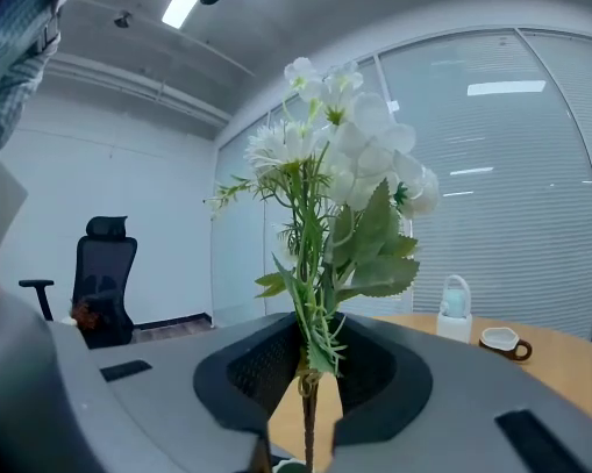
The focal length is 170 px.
Please compute the straight-line distance between the surface at [264, 206] and the surface at [187, 220]. I need it in m.

around 1.23 meters

Tell me the distance from the viewpoint to the surface at [237, 112]. I need it in m.

around 1.98 meters

Which is farther from the spot the photo was taken from, the surface at [408, 323] or the surface at [171, 160]?

the surface at [171, 160]

Find which of the surface at [264, 206] and the surface at [187, 220] lies farther from the camera.

the surface at [187, 220]

What's the range from the camera to the surface at [198, 173], in m?

around 2.16 meters

What distance is the surface at [442, 174] from the camera at, in m?

around 0.63 meters

Please determine how far apart the surface at [198, 173] and the surface at [408, 323] are. I need it in m.

around 2.65 meters

